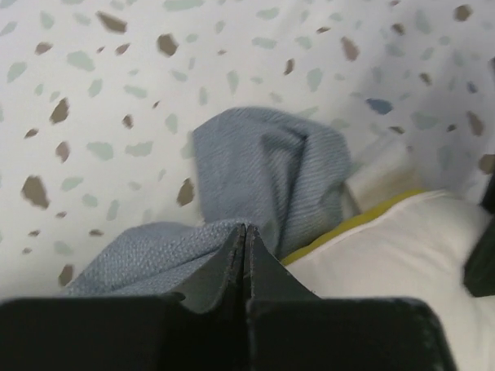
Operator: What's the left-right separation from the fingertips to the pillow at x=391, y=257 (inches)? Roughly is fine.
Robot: 3 inches right
